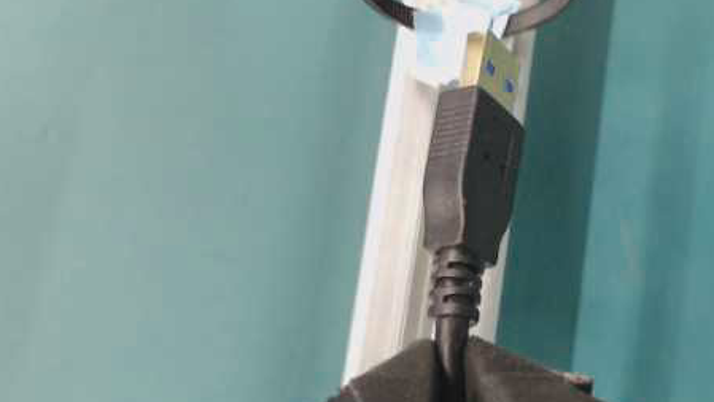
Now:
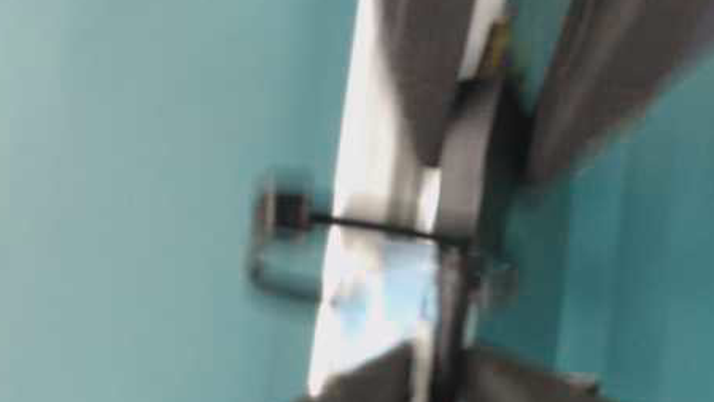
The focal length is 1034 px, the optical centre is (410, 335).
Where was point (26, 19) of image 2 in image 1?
out of view
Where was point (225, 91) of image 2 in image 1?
out of view
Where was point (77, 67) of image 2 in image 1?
out of view
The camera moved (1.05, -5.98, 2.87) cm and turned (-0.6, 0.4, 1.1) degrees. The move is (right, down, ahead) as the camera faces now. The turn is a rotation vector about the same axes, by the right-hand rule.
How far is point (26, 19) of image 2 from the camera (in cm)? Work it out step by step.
Same point in image 1: out of view, so can't triangulate
Depth ≈ 22.6 cm
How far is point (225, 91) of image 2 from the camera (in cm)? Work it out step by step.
Same point in image 1: out of view, so can't triangulate
Depth ≈ 22.7 cm
